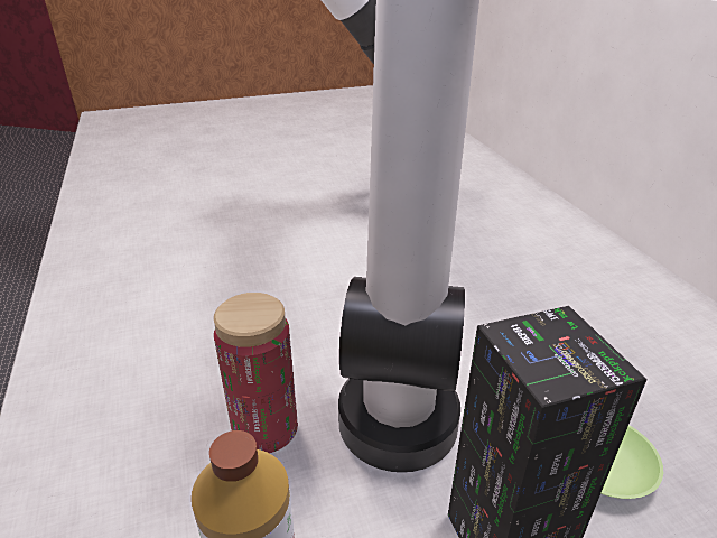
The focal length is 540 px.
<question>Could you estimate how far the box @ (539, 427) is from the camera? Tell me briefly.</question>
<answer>Approximately 11.7 inches.</answer>
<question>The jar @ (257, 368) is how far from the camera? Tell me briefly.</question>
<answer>Roughly 17.5 inches from the viewpoint.</answer>
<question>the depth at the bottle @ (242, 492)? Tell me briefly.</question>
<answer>Looks like 13.7 inches.</answer>
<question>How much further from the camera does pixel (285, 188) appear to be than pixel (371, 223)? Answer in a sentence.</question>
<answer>Pixel (285, 188) is farther by 22.6 inches.</answer>
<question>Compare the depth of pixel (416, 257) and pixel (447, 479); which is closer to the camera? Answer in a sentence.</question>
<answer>Pixel (416, 257) is closer to the camera.</answer>
